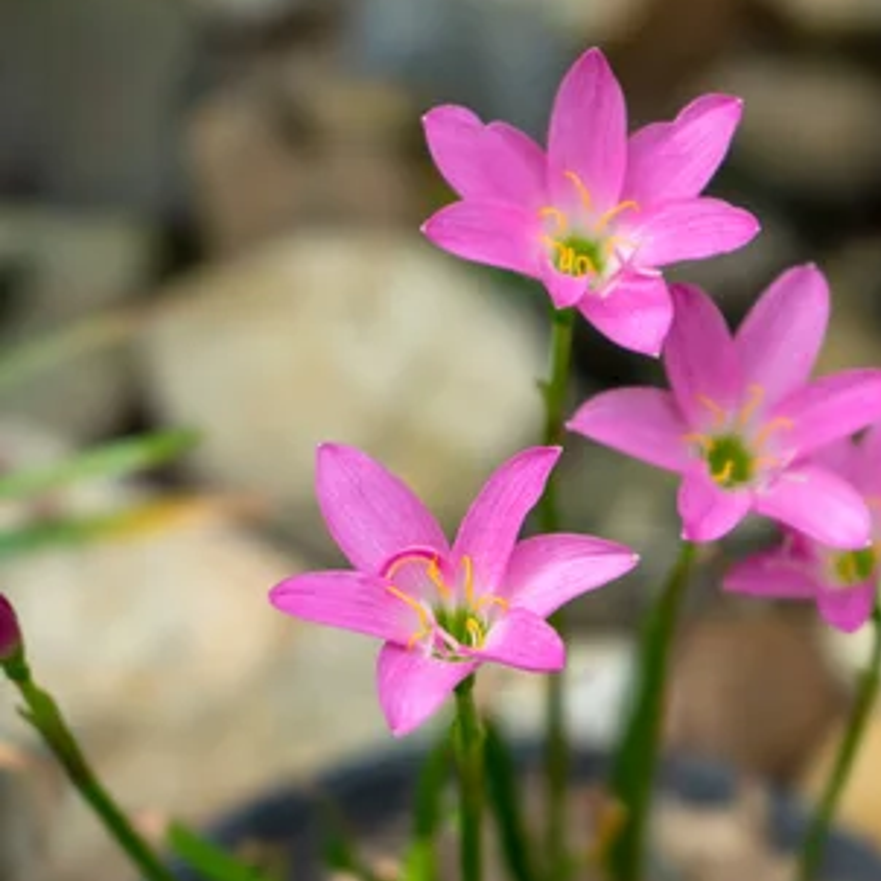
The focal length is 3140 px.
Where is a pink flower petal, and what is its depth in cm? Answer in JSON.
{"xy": [587, 135], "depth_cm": 49.0}
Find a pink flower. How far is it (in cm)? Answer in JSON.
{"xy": [444, 579], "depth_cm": 47.7}
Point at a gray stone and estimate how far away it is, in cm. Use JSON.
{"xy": [345, 369], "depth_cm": 95.3}
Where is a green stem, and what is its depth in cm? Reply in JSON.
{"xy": [558, 678], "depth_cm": 54.4}
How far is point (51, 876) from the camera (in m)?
0.760
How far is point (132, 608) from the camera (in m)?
0.805
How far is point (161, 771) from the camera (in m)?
0.780
